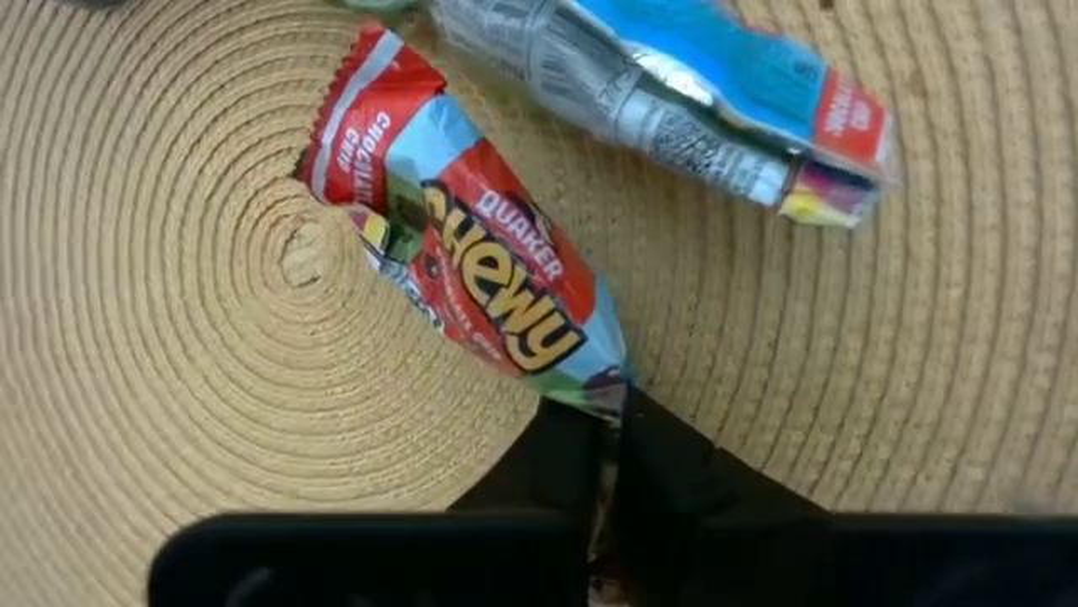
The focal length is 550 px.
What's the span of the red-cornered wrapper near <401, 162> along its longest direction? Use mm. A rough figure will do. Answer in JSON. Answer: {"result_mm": 74}
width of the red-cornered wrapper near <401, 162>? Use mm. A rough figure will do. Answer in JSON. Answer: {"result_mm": 26}
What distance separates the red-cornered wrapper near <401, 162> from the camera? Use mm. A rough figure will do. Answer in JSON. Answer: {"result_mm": 87}
